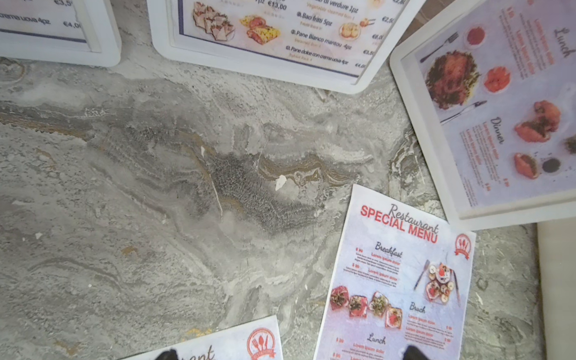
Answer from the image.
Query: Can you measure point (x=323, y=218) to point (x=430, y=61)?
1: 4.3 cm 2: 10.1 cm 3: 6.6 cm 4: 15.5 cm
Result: 4
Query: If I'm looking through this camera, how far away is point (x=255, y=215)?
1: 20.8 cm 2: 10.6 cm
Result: 1
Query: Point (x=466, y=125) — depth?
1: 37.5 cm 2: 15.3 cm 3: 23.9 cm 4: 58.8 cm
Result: 3
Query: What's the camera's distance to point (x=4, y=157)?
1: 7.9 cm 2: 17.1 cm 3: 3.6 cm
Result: 2
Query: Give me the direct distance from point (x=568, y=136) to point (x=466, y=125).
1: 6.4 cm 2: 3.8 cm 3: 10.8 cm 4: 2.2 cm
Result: 1
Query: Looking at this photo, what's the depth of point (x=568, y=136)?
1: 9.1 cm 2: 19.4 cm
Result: 2
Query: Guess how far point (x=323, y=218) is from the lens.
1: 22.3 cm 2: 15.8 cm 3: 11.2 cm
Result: 1
